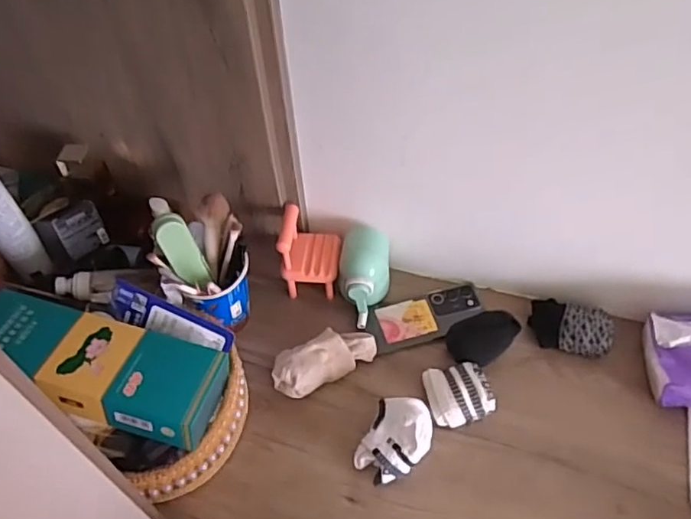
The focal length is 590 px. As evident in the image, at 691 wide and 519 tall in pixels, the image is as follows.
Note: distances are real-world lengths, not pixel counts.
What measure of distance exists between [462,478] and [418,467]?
48 mm

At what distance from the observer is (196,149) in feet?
2.314

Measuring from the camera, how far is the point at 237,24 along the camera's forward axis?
0.564 meters

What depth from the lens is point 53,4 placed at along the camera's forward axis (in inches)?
24.35

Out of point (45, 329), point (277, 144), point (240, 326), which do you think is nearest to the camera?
point (45, 329)

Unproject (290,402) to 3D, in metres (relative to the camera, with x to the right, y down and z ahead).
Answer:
(-0.067, 0.173, 0.700)

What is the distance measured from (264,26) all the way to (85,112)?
11.09 inches

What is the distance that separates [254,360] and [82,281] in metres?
0.229

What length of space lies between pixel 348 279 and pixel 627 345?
345 mm

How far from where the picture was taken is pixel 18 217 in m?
0.710

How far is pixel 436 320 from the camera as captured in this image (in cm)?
75.6

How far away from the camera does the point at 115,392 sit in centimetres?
56.2

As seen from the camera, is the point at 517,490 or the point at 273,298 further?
the point at 273,298

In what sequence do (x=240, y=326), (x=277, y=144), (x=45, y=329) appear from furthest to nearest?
1. (x=240, y=326)
2. (x=277, y=144)
3. (x=45, y=329)

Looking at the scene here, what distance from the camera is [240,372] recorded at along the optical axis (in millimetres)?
670

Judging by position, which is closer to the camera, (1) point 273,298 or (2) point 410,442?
(2) point 410,442

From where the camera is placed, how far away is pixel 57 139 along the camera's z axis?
77.7cm

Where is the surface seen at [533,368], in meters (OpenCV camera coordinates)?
(0.226, 0.133, 0.716)

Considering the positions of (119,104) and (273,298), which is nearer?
(119,104)

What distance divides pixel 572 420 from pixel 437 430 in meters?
0.159

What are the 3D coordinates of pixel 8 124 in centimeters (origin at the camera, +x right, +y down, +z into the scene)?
(-45.3, -17.9, 78.3)

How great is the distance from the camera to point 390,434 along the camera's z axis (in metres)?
0.627

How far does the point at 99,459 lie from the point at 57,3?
46.4 centimetres
